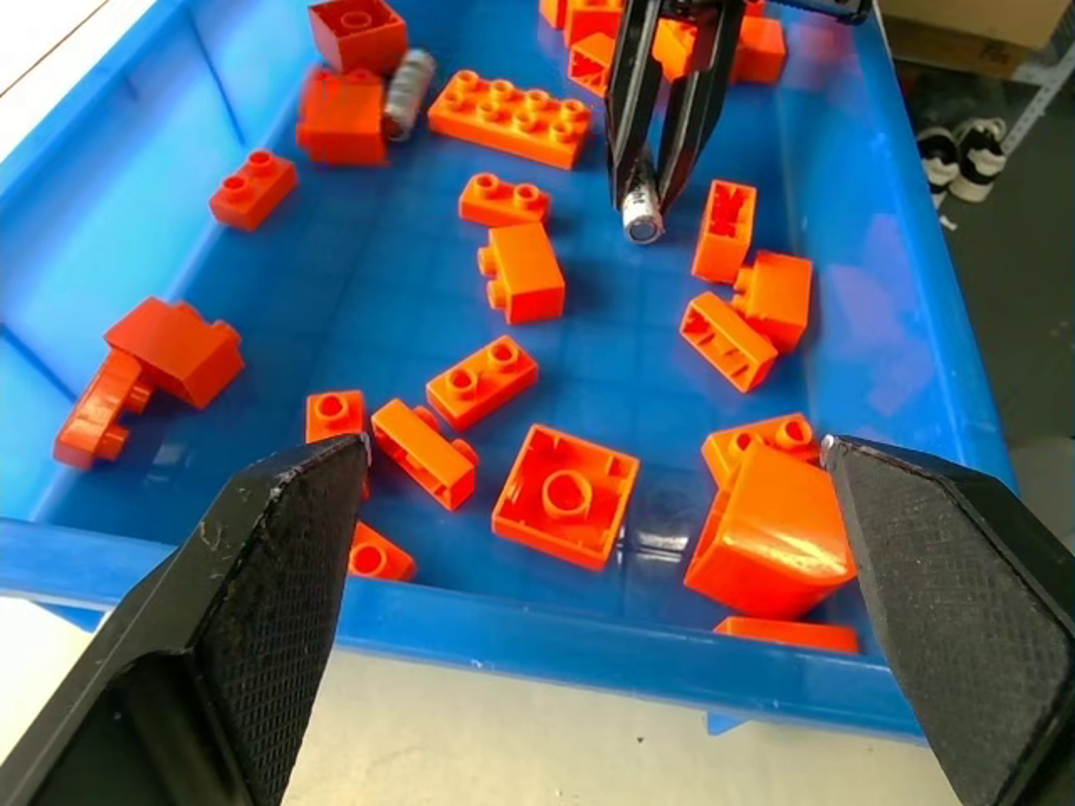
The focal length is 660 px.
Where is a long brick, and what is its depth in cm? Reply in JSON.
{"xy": [513, 121], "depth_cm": 25.5}
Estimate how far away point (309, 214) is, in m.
0.237
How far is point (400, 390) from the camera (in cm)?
19.9
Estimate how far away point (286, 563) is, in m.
0.071
